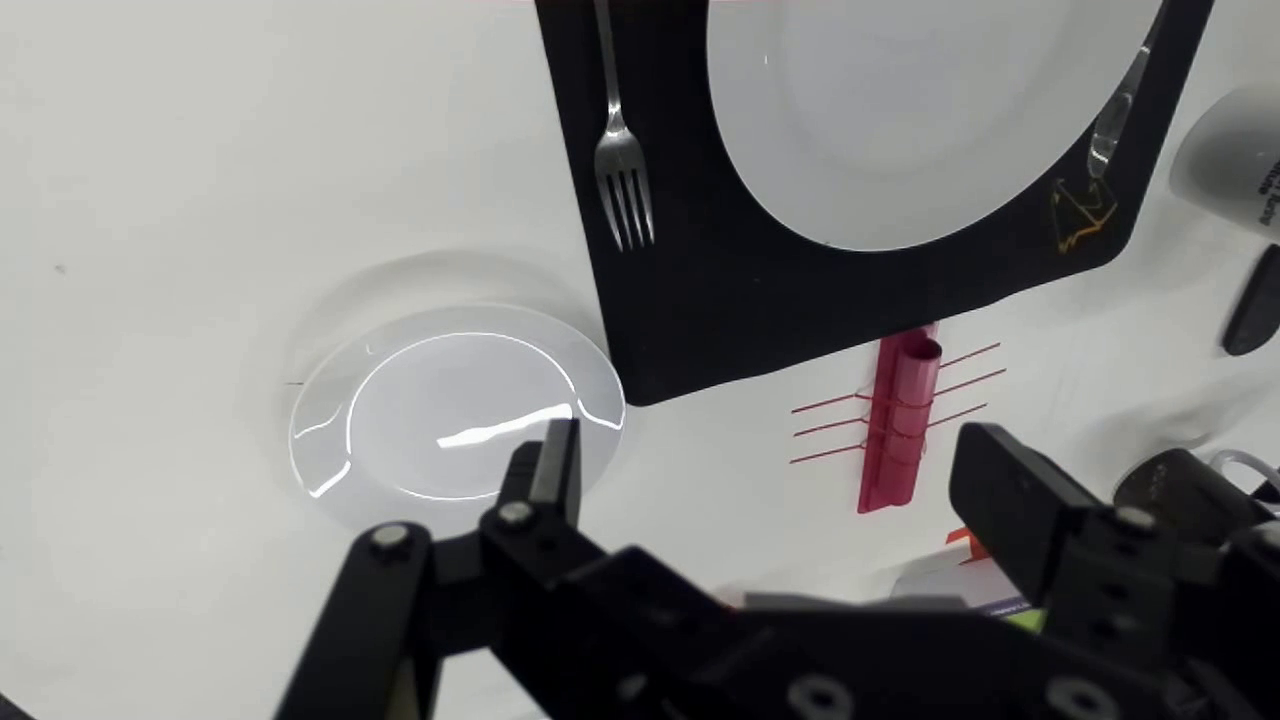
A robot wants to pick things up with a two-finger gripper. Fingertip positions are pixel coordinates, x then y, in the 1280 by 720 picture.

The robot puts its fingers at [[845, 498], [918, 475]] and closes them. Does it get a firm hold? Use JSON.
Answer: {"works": false, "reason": "off_balance"}

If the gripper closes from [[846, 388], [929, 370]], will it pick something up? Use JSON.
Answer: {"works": false, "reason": "off_balance"}

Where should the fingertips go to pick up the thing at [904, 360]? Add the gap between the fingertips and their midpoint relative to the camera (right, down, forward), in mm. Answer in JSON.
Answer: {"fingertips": [[858, 433], [935, 412]], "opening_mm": 65, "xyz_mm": [201, 48, 514]}

